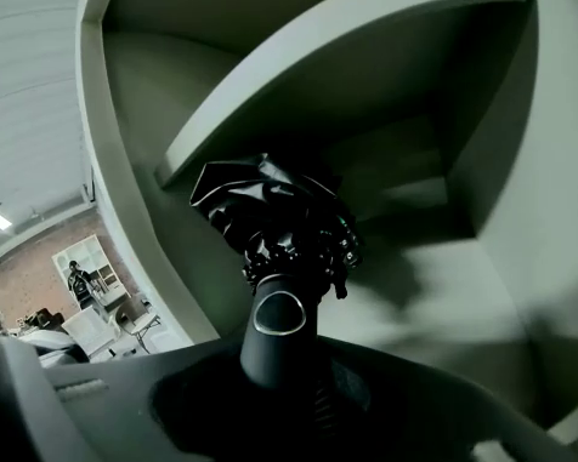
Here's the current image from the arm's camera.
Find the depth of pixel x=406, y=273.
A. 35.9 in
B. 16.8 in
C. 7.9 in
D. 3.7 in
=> C
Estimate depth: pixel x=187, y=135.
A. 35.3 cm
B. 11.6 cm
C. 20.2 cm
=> B
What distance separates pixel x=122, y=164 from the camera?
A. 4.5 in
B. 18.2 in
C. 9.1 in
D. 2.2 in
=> A
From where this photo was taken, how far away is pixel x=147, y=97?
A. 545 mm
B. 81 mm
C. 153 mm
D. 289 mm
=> C
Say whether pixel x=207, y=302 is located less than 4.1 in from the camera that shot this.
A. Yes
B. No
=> B
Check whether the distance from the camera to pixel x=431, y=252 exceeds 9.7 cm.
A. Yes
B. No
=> A
